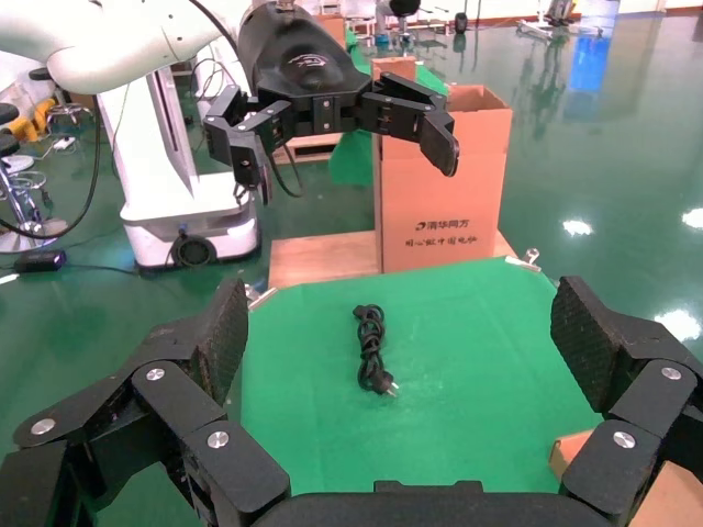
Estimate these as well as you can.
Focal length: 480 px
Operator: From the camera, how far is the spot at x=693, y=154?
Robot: 138.9 cm
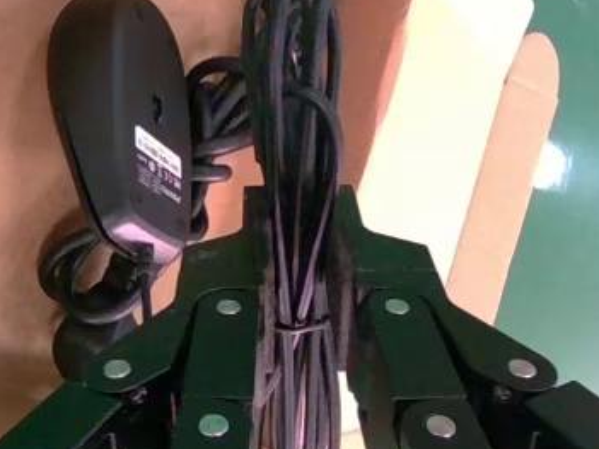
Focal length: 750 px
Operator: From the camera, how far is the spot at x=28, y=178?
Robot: 26.9 cm
